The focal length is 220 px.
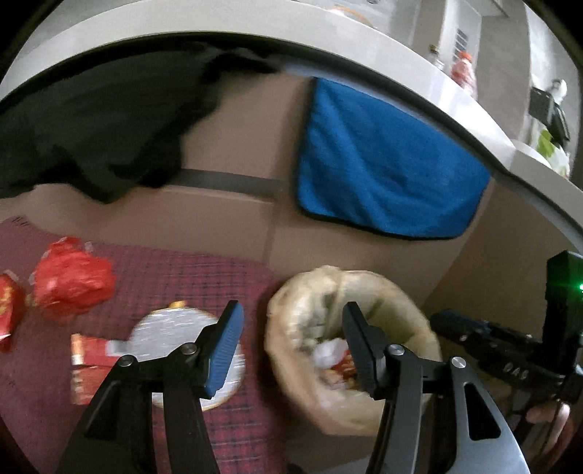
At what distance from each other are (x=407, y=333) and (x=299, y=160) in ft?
0.95

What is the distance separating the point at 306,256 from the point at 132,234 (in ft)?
0.86

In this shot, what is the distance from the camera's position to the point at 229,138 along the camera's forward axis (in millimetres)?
218

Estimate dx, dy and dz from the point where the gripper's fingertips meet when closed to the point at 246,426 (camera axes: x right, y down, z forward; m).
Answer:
(-0.038, 0.118, 0.012)

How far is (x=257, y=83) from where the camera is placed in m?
0.18

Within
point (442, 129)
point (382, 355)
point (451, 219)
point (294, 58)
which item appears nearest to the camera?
point (382, 355)

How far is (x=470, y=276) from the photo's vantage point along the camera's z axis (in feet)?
1.18

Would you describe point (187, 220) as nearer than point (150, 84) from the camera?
No

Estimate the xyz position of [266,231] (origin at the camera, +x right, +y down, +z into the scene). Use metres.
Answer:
(-0.034, -0.020, 0.296)

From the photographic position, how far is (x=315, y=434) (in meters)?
0.16

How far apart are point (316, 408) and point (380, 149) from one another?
0.28 meters

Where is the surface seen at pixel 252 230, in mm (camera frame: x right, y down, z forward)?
(-52, -21, 292)

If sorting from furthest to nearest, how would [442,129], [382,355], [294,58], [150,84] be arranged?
[442,129] → [294,58] → [150,84] → [382,355]

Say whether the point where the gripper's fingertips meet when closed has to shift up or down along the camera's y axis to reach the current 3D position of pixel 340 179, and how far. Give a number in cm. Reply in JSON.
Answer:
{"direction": "up", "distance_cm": 11.2}

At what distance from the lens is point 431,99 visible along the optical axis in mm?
187

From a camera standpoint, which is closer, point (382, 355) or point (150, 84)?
point (382, 355)

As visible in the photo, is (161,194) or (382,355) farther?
(161,194)

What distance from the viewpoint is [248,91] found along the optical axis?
18.9 centimetres

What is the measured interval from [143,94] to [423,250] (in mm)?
473

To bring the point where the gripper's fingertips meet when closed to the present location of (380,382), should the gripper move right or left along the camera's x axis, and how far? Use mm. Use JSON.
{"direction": "right", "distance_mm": 30}

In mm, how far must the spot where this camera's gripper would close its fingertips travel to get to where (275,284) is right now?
199

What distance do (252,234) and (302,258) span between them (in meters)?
0.09

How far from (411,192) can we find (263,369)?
288mm

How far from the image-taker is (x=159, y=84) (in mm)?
142

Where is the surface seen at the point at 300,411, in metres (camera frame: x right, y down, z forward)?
(0.008, 0.153, 0.167)

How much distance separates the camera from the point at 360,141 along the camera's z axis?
22.7 cm

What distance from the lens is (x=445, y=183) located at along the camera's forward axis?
0.888ft
